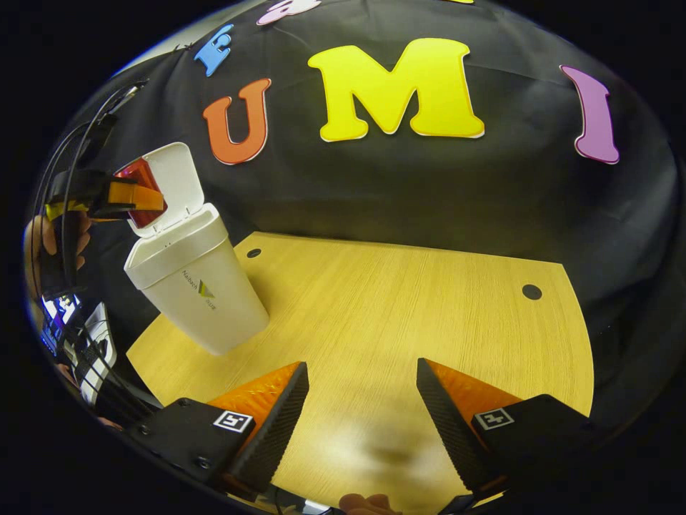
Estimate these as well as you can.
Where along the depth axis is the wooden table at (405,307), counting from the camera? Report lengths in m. 0.459 meters or so.
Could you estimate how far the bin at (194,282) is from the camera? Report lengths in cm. About 31.7 centimeters.
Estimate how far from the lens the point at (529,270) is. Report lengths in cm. Roughly 46.7 centimeters from the viewpoint.
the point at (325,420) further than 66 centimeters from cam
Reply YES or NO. NO
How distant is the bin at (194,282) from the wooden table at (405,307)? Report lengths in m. Around 0.407 meters.
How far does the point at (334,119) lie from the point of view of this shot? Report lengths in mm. 428 millimeters or so.
